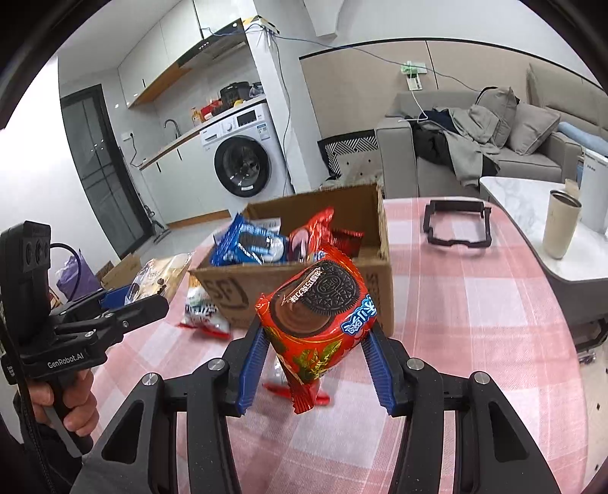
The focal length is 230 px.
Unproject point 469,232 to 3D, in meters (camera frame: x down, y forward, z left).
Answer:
(-0.051, 0.333, -0.263)

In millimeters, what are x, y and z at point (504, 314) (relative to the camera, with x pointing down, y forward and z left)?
(60, 200, -221)

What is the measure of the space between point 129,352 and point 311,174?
1.632 meters

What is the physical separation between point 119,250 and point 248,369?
9.541 ft

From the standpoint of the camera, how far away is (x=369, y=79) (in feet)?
4.616

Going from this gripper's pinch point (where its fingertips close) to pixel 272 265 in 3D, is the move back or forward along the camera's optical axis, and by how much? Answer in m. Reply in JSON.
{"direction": "forward", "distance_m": 0.073}

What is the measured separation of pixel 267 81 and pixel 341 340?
1715 millimetres

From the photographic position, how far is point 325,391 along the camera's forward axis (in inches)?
7.90

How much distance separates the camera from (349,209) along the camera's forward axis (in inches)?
12.63

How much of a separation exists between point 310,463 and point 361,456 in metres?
0.044

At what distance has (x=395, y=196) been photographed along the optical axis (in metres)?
1.298

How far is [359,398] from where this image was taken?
18.7cm

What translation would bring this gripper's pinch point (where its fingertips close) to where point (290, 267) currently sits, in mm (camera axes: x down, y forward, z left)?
(-33, 67, 21)

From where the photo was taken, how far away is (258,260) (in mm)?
227

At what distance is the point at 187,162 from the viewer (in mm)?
1788

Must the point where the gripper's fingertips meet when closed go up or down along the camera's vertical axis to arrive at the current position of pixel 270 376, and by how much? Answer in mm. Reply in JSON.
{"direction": "down", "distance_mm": 74}

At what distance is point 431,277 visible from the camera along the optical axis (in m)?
0.281

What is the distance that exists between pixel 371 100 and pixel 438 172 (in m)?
0.941

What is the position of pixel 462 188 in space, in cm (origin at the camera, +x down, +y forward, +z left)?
(-42.6, 109.4, -84.7)

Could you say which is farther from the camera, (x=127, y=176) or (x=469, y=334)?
(x=127, y=176)

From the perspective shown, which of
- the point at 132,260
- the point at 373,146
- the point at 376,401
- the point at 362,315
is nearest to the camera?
the point at 362,315

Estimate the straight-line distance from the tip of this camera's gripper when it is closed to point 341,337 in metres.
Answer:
0.038

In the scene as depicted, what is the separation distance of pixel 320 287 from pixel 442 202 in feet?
1.299

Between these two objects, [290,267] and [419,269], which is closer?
[290,267]

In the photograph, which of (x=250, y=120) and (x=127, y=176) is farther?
(x=127, y=176)

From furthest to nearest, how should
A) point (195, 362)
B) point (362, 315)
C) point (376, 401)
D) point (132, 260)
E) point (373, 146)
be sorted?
point (373, 146) → point (132, 260) → point (195, 362) → point (376, 401) → point (362, 315)

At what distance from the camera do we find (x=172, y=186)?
2038 millimetres
